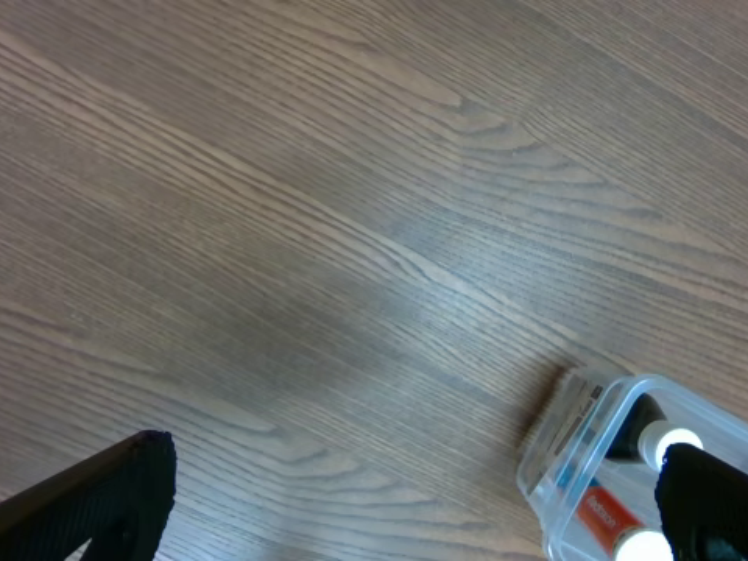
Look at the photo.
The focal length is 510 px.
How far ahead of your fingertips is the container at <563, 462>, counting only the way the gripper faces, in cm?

17.7 cm

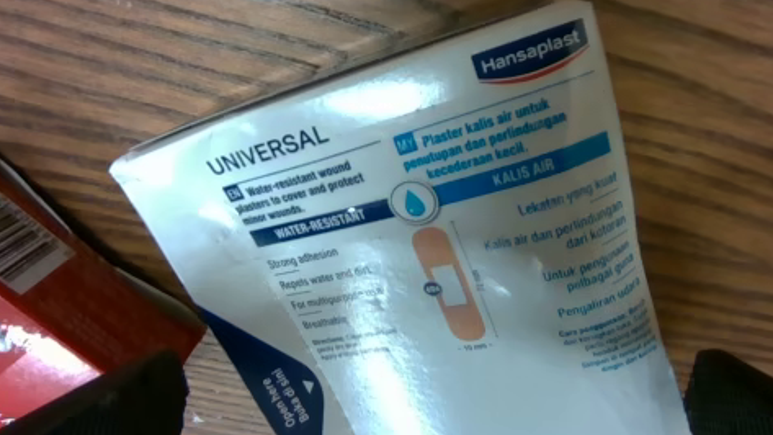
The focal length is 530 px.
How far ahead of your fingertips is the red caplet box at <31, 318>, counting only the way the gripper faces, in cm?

1.3 cm

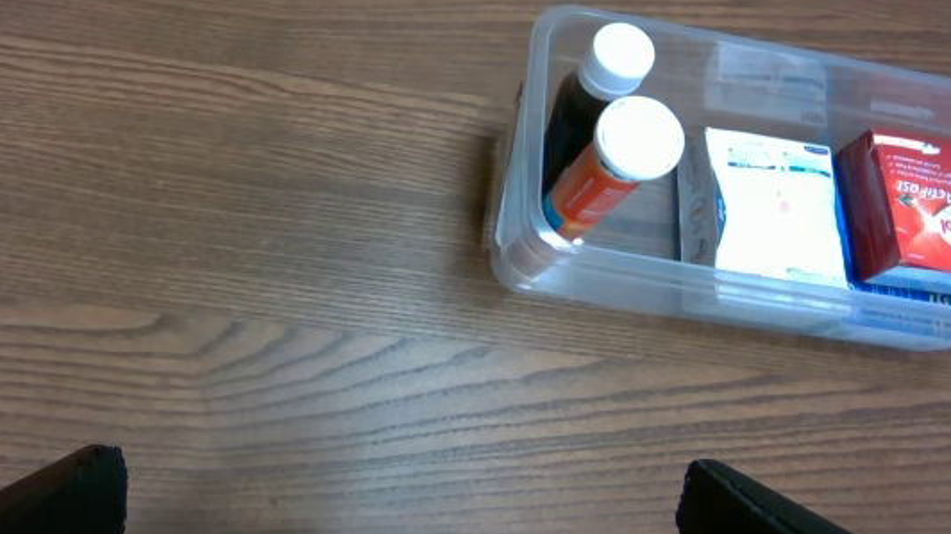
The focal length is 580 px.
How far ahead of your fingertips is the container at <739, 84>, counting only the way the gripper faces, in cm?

26.0 cm

